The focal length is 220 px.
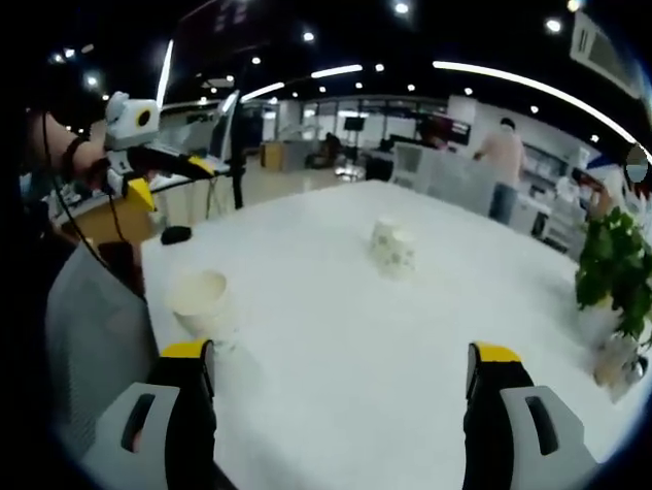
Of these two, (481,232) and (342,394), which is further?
(481,232)

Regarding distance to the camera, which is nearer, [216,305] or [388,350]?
[216,305]

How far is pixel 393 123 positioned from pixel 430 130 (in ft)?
11.11

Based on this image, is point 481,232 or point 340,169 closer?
point 481,232

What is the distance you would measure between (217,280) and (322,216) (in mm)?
482

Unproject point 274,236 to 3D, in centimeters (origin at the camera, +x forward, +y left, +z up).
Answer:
(53.4, 12.8, 2.1)

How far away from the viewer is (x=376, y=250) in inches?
18.43

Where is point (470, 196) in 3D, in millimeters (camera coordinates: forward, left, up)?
(916, -725, 250)

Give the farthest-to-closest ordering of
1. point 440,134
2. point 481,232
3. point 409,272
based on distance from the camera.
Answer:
point 440,134
point 481,232
point 409,272

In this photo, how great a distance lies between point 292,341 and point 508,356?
0.26 metres

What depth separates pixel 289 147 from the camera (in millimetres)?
4990

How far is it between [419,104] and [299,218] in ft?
18.89

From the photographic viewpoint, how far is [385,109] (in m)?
5.01

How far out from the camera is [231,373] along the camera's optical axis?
8.46 inches

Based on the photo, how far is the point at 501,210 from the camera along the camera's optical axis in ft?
5.78

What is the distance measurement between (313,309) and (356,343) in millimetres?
87

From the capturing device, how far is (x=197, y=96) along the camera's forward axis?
4.47 meters

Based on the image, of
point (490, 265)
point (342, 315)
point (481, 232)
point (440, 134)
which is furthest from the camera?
point (440, 134)

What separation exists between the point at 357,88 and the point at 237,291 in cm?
656.3

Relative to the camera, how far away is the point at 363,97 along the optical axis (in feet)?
16.75

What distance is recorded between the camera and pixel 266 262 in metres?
0.43

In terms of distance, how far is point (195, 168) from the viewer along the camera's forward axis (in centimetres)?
26.4

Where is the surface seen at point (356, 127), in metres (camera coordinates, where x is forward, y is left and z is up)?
(4.331, -0.655, 2.610)
